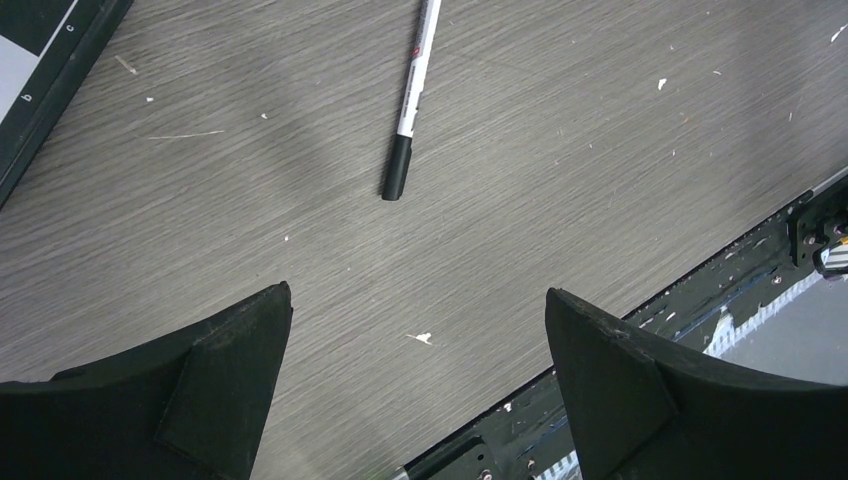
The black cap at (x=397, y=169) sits 0.140 m from the gripper's fingertips.
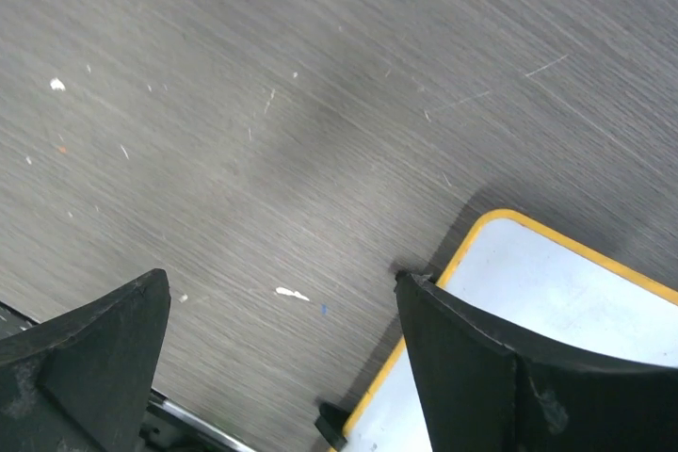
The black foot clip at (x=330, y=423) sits 0.243 m from the gripper's fingertips.
